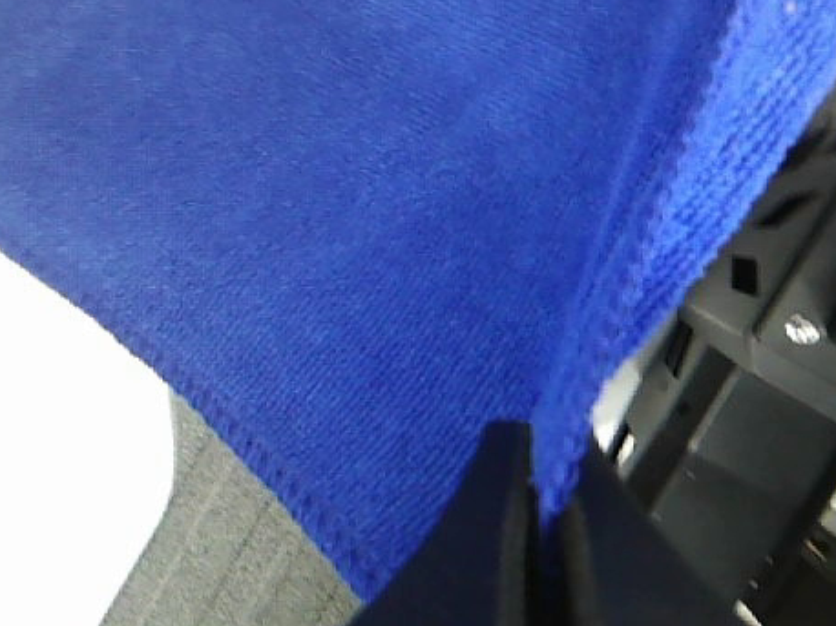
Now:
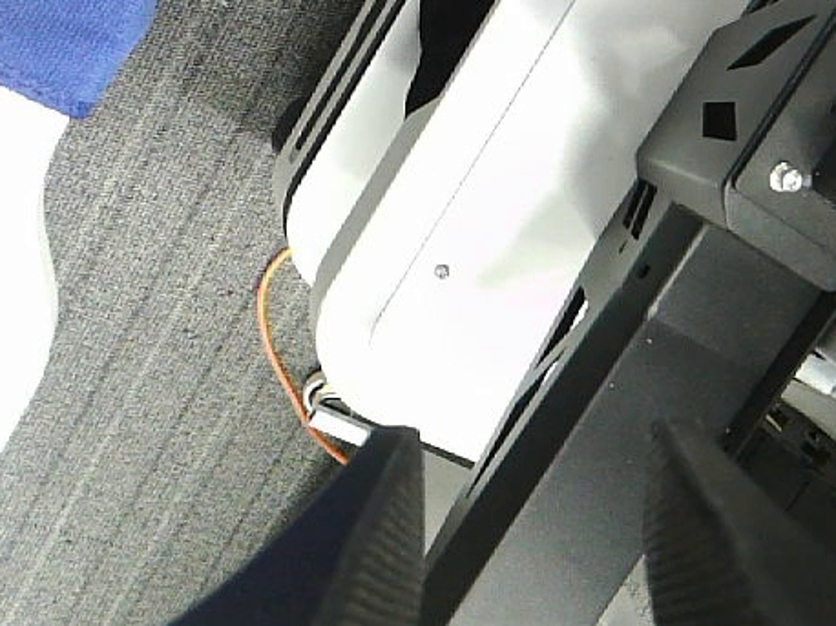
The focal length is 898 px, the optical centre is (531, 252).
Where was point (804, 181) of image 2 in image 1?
[818, 332]
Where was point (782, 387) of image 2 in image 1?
[819, 518]
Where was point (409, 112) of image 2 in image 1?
hidden
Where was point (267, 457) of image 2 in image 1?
[322, 593]
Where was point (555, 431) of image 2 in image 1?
hidden
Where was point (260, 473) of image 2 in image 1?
[314, 610]
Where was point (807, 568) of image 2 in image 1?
on the gripper
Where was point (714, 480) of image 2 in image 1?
on the gripper
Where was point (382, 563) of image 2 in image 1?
on the gripper
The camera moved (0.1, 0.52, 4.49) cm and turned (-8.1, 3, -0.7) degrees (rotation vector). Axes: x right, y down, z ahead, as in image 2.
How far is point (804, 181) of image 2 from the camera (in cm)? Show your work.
Same point in image 1: (818, 332)
Lens distortion: small
With the camera's turn undone = (818, 332) rotated by (8.1, -3, 0.7) degrees = (766, 208)
Disparity in x = 766 - 804 = -38 px
Pixels from centre = 766 - 531 = 235 px
Depth = (focal length * move right - pixels from centre * move ahead) / disparity = (898 * 0.1 - 235 * 4.49) / (-38) = (89.8 - 1055.15) / (-38) = -965.35 / (-38) = 25.4 cm
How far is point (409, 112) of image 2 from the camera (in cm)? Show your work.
Same point in image 1: hidden, so can't triangulate
Depth by eye ~ 50.6 cm
